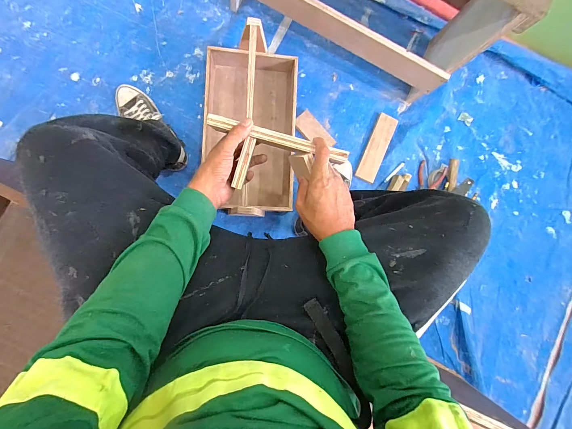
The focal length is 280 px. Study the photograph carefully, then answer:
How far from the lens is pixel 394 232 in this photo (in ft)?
1.503

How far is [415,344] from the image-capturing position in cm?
37.2

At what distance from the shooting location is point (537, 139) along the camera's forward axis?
1007 mm

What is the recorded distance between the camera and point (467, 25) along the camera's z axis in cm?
76.2

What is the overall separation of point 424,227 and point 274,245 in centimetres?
24.5

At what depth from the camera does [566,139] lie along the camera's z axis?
3.354ft

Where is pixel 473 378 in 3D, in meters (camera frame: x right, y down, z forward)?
(0.632, 0.552, 0.940)

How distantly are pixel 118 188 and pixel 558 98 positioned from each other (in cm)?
141.2

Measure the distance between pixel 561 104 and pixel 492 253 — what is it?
0.602 metres

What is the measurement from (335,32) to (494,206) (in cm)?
80.2

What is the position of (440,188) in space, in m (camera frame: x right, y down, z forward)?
(0.528, -0.090, 0.954)

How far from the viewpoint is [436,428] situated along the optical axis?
0.288 m

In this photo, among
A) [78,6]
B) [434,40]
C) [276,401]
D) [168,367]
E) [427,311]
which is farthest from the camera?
[434,40]

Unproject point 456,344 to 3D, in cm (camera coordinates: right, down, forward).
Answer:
(58.2, 44.4, 95.3)

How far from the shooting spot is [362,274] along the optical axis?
405 mm

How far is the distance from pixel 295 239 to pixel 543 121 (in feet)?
3.736

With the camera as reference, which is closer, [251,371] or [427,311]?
[251,371]

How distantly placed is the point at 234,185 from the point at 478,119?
967 mm

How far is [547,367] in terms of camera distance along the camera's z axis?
0.997 meters

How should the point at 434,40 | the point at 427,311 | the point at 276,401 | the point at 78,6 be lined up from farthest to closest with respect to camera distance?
the point at 434,40
the point at 78,6
the point at 427,311
the point at 276,401

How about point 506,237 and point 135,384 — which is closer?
point 135,384

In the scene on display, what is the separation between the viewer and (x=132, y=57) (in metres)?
0.835

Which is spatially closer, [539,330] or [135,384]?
[135,384]
